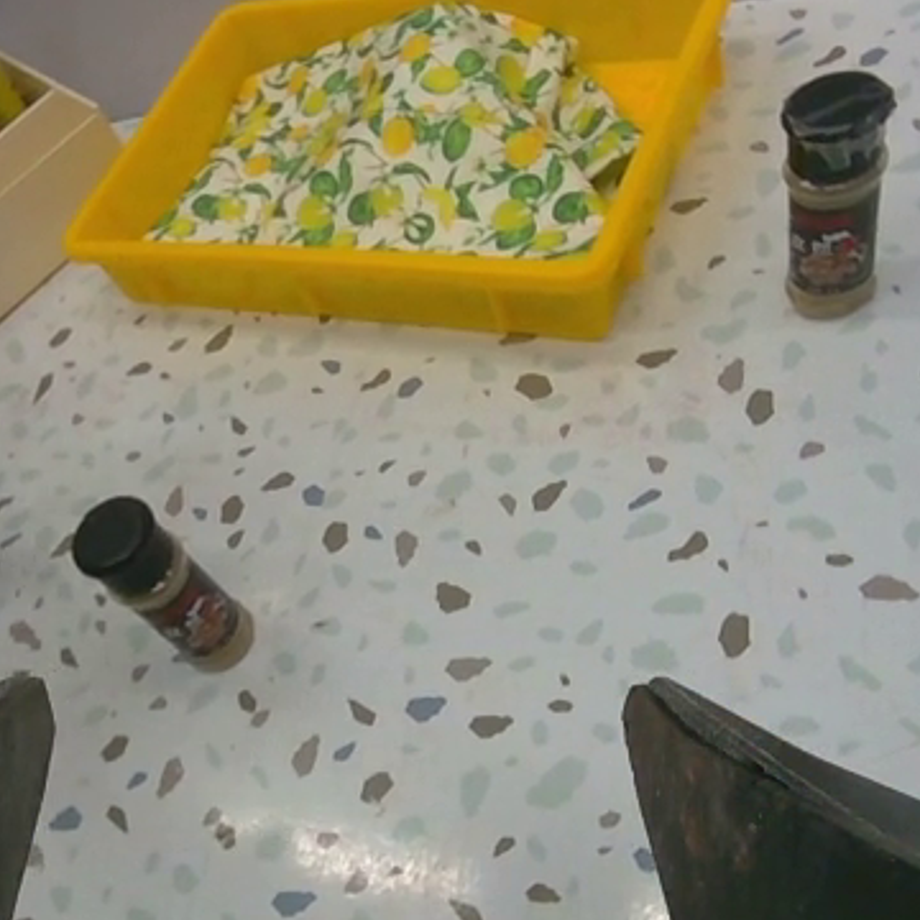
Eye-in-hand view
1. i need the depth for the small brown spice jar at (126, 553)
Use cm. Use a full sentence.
The estimated depth of the small brown spice jar at (126, 553) from the camera is 42.6 cm.
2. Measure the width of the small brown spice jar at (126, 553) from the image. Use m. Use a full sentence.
The width of the small brown spice jar at (126, 553) is 0.032 m.
